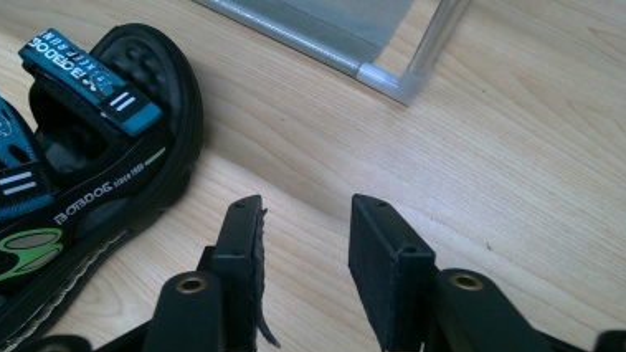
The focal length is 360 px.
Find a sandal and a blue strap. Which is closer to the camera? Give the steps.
Sandal: at (42, 197), depth ≈ 13.3 cm
Blue strap: at (55, 58), depth ≈ 15.6 cm
Depths: 13.3 < 15.6
Closer to the camera: sandal
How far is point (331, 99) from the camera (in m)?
0.215
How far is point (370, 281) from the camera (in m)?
0.088
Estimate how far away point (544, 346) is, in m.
0.053
